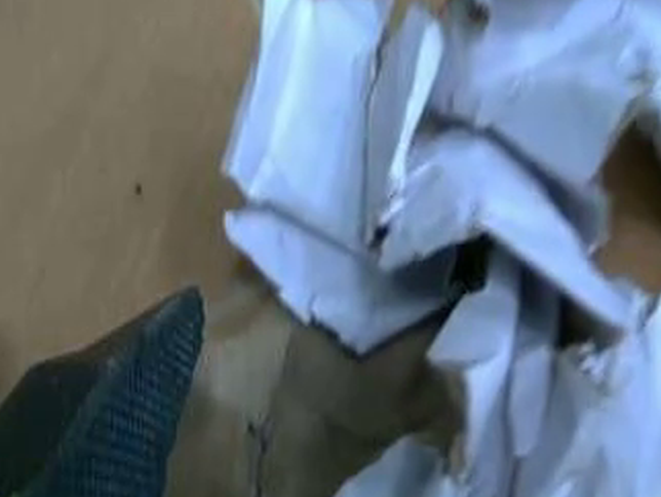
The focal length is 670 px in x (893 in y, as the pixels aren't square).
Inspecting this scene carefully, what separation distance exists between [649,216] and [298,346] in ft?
0.36

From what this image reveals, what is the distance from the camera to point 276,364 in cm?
17.5

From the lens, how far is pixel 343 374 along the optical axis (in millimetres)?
172

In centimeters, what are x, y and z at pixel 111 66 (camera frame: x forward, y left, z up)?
(24.1, 7.3, 4.6)

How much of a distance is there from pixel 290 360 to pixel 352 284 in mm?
22

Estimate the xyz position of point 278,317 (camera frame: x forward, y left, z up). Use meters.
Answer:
(0.180, 0.013, -0.014)

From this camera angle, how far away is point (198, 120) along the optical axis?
0.745ft

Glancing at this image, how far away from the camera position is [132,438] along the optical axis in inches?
3.77

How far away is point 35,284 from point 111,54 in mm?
71

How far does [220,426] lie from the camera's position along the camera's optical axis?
17.1 cm

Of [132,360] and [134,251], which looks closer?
[132,360]

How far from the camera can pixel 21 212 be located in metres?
0.22

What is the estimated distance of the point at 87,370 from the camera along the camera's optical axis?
0.09 m

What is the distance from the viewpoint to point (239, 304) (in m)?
0.19

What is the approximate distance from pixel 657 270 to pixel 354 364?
0.09 m
